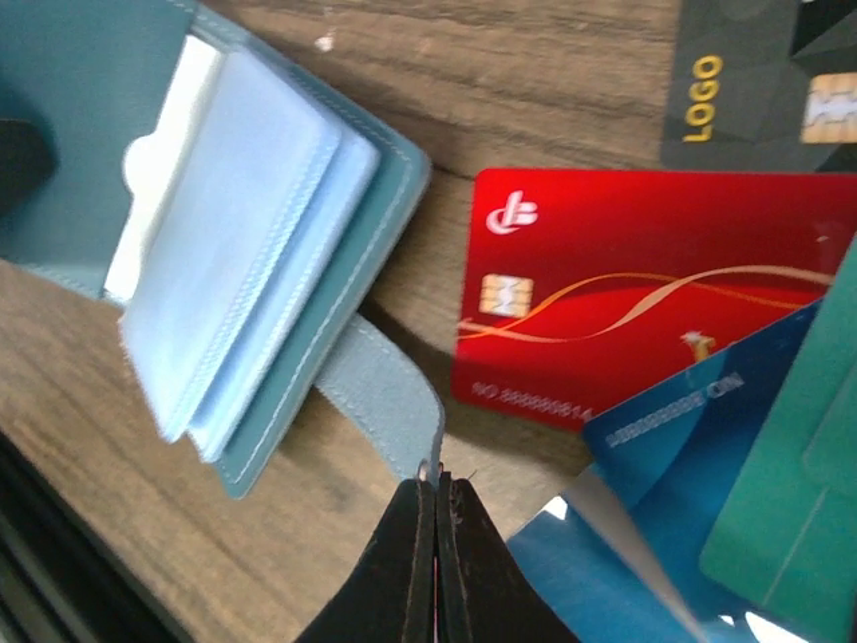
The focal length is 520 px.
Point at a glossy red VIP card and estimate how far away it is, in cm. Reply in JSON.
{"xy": [608, 280], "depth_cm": 10.5}
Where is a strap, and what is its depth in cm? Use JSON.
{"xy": [370, 381], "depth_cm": 12.9}
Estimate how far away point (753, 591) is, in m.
0.094
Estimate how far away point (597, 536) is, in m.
0.108
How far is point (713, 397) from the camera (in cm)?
9.6
